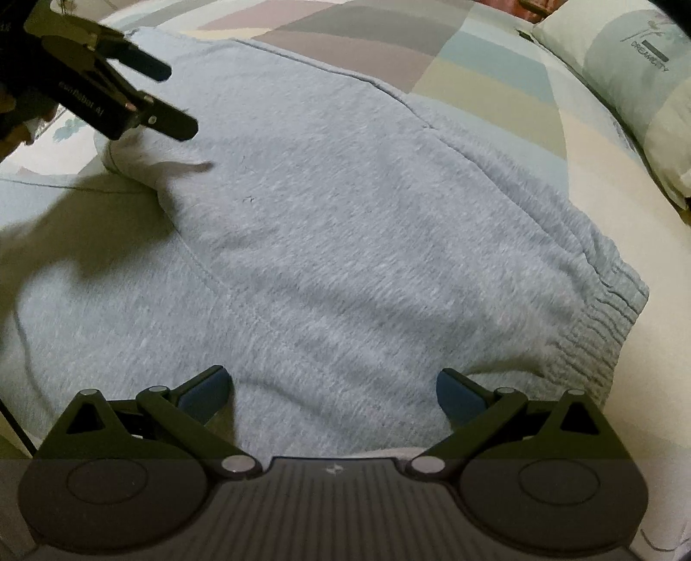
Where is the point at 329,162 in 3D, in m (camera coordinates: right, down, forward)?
(-0.004, -0.075, 0.168)

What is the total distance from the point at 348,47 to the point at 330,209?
0.182 m

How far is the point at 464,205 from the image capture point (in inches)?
6.18

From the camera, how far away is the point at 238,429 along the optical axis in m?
0.116

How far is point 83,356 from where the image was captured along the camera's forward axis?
122 millimetres

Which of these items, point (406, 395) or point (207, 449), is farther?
point (406, 395)

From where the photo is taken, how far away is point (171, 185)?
157mm

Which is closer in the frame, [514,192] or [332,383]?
[332,383]

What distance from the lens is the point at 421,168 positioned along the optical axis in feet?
0.542

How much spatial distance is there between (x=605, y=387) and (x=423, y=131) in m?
0.178

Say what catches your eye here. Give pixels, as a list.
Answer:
- pillow (639, 74)

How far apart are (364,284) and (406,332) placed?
0.088 feet

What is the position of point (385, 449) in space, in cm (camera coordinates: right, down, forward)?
(1.9, 5.8, 11.3)

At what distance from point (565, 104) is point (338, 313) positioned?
317 millimetres

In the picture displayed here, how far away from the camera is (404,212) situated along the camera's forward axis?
0.153 m

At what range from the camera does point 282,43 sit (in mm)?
221

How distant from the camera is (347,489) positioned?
5.0 cm

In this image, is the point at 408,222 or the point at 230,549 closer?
the point at 230,549
